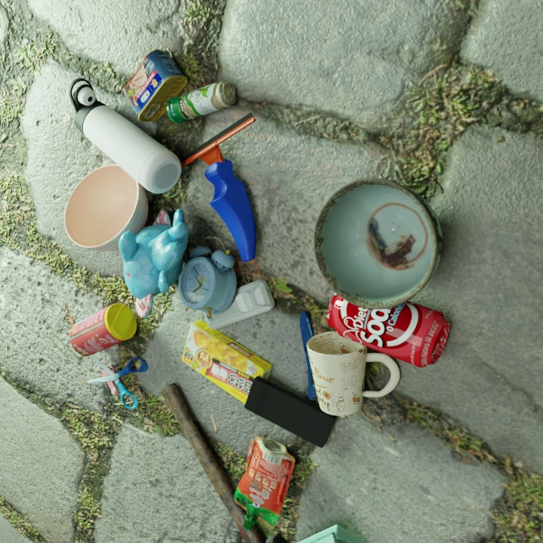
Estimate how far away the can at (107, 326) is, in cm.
124.7
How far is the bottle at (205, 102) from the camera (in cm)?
103.0
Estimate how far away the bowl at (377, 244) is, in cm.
86.2
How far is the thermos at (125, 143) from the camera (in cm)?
110.0
